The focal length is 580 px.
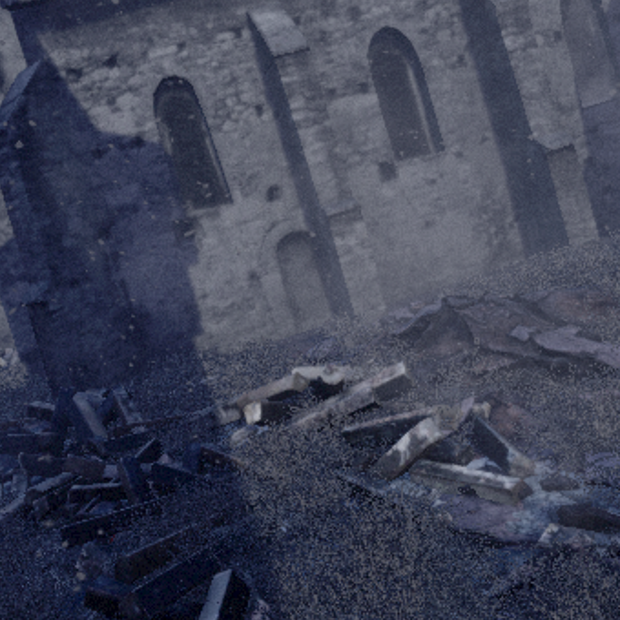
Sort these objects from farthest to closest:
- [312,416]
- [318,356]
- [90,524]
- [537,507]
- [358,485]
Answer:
1. [318,356]
2. [312,416]
3. [90,524]
4. [358,485]
5. [537,507]

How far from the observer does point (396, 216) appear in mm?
11690

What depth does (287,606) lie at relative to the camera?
3659 millimetres

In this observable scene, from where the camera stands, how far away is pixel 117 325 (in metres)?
10.6

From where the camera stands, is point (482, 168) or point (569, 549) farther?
point (482, 168)

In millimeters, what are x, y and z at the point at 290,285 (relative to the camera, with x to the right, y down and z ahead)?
(-402, -540, 11444)

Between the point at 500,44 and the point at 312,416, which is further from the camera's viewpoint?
the point at 500,44

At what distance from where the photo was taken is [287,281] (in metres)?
11.4

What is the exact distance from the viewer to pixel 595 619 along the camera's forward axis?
3176 mm

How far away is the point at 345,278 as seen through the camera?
10107 millimetres

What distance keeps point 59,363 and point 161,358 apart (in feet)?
6.56

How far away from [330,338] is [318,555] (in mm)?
5864

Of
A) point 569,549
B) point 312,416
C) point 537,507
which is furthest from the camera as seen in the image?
point 312,416

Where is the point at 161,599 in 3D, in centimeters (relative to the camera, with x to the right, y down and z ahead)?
(-96, 181, 390)

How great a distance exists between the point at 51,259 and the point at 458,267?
780 centimetres

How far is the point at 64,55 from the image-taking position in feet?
32.6

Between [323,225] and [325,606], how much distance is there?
739 centimetres

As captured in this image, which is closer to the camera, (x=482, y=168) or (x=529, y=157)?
(x=529, y=157)

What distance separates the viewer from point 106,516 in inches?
215

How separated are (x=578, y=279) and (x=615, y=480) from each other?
494cm

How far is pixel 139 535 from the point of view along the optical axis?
5.13 m

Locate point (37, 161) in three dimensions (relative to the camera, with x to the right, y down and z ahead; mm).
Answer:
(-4641, -2544, 9422)

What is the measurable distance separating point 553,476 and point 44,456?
597cm
